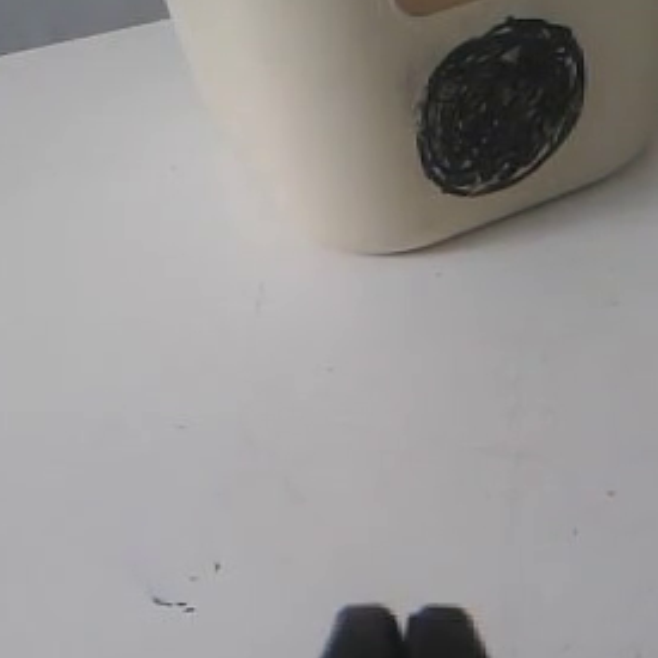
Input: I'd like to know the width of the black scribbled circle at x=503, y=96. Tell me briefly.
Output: Close to 7 centimeters.
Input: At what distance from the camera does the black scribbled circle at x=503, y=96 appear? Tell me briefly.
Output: Estimated at 43 centimeters.
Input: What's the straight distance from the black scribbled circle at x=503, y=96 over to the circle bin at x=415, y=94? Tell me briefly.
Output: approx 4 centimeters
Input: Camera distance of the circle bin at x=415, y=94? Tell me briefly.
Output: Somewhere near 41 centimeters.
